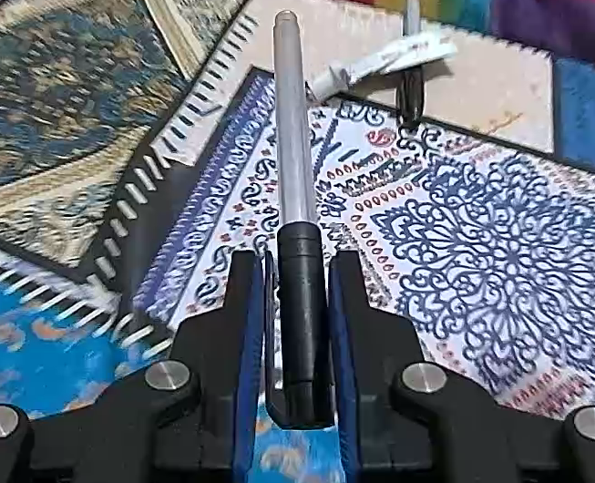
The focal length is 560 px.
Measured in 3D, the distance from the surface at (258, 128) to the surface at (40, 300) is 15 cm.
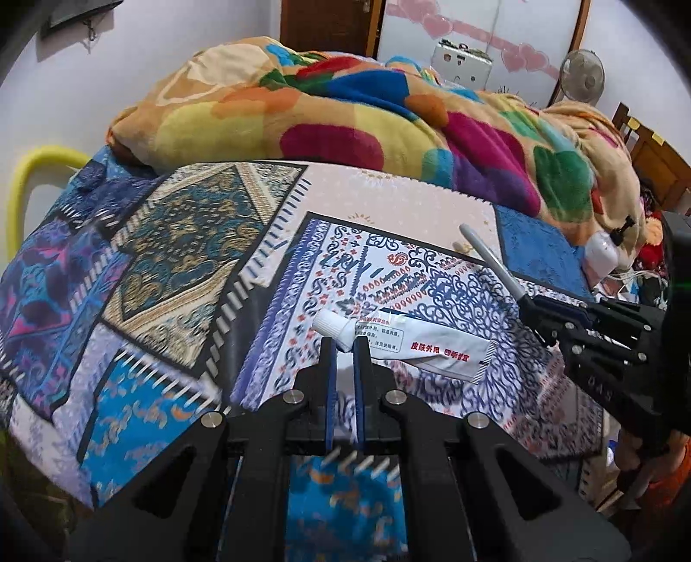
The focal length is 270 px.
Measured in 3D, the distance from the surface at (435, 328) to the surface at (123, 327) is 23 cm.
